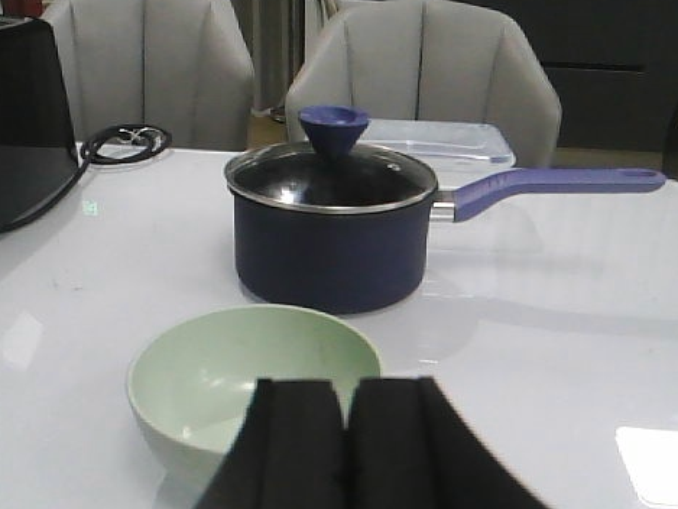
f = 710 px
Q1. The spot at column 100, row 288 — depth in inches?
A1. Estimated at 22.1 inches.

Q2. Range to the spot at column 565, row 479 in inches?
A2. About 15.5 inches.

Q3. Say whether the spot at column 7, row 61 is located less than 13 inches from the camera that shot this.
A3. Nope

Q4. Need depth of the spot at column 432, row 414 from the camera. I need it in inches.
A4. Depth: 4.0 inches.

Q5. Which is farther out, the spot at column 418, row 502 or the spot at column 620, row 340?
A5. The spot at column 620, row 340 is the more distant one.

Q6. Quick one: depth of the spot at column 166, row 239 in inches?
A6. 25.5 inches.

